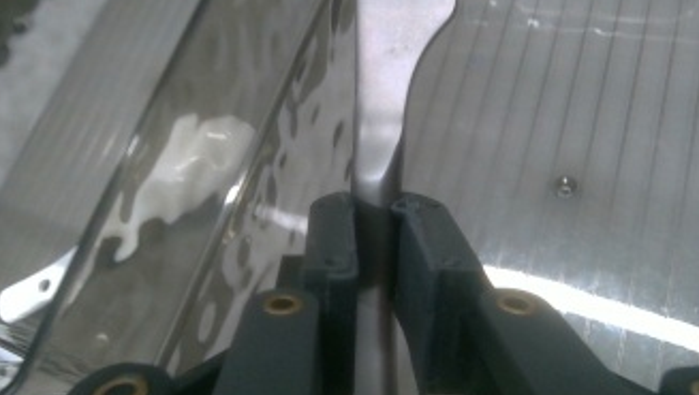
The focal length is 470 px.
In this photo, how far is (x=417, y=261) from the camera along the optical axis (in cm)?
7.9

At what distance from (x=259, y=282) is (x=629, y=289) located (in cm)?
13.0

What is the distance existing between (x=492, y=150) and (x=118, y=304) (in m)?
0.14

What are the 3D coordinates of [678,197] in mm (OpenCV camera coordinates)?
(111, 0, 159)

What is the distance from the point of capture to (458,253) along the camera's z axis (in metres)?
0.08

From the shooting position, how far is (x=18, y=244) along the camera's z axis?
22.0 cm

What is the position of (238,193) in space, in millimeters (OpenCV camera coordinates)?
(-43, -2, 179)

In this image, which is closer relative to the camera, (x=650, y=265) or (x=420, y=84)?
(x=650, y=265)

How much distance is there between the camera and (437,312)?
0.236 feet

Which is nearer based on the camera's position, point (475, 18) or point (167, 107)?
point (167, 107)

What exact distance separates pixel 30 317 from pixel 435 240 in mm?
195

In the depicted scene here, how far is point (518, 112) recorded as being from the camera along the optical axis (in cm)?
18.4

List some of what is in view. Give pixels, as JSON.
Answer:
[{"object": "knife", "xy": [396, 39]}]

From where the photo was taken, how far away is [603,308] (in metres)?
0.15

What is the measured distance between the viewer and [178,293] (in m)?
0.16

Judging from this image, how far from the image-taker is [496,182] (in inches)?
6.91

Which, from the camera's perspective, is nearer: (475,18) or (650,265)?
(650,265)

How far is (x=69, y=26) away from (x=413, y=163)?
0.691ft
